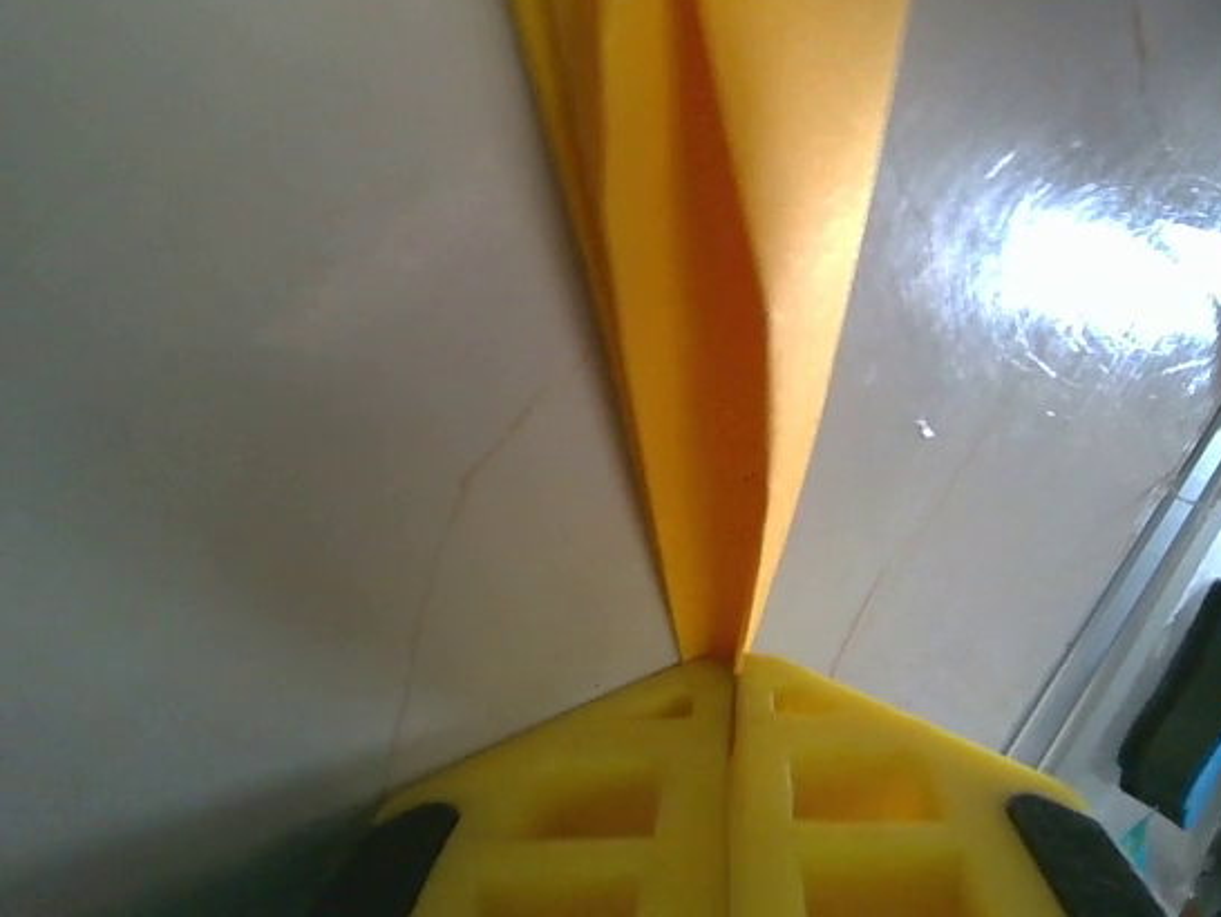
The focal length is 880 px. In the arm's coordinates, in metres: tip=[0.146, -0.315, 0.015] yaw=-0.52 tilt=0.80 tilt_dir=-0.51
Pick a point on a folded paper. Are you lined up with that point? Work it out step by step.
Folded paper: pixel (739, 249)
Going straight down, the gripper lands at: (718, 696)
Offset right in the image ≈ -0.004 m
Offset up in the image ≈ 0.052 m
Image right, in the arm's axes = (cos(yaw), sin(yaw)) = (cos(-0.52), sin(-0.52)) = (0.868, -0.497)
Image up, in the arm's axes = (-sin(yaw), cos(yaw)) = (0.497, 0.868)
Move = offset right * image right + offset up * image up = -0.004 * (0.868, -0.497) + 0.052 * (0.497, 0.868) = (0.022, 0.047) m
Goal = tip + move = (0.146, -0.315) + (0.022, 0.047) = (0.168, -0.268) m
Length of the move = sqrt(0.022^2 + 0.047^2) = 0.052 m
Lined up (within 0.02 m)? 0.052 >= 0.02, so no
